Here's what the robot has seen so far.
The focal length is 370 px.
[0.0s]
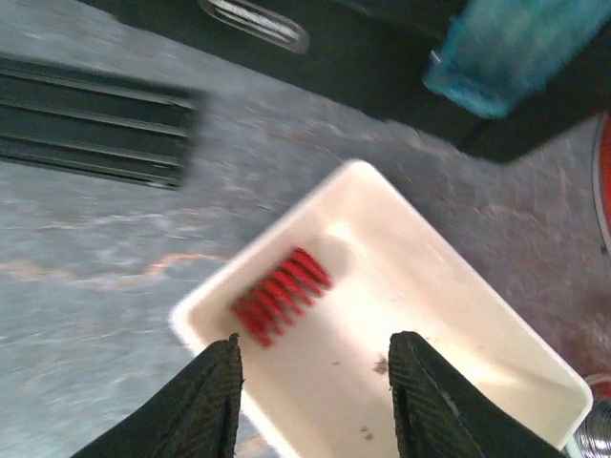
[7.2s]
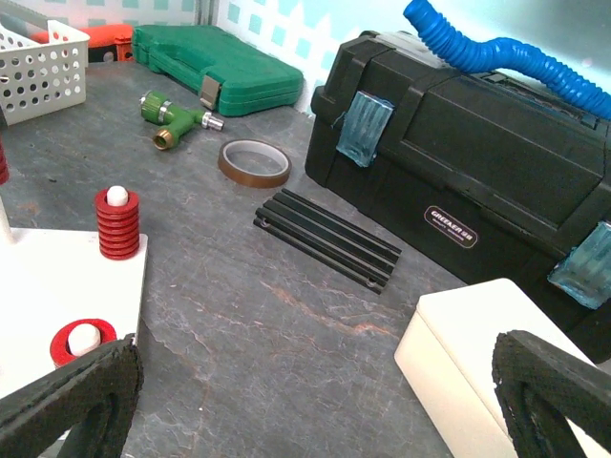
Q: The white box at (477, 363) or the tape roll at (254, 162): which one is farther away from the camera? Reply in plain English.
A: Of the white box at (477, 363) and the tape roll at (254, 162), the one with the larger depth is the tape roll.
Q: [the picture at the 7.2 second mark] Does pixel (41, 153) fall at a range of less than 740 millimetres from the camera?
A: Yes.
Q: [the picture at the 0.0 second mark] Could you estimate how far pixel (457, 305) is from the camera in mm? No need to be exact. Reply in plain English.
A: The distance between the lens and pixel (457, 305) is 194 millimetres.
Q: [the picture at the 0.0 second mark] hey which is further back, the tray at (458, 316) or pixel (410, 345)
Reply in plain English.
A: As for the tray at (458, 316) and pixel (410, 345), the farther away is the tray at (458, 316).
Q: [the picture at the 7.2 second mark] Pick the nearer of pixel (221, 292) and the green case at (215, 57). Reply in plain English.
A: Looking at pixel (221, 292) and the green case at (215, 57), what sits nearer the lens is pixel (221, 292).
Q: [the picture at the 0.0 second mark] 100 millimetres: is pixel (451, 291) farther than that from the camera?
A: Yes.
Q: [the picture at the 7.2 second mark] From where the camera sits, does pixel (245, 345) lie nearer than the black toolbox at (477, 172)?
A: Yes.
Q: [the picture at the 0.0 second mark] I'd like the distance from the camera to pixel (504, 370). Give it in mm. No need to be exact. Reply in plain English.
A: Pixel (504, 370) appears at a camera distance of 192 millimetres.
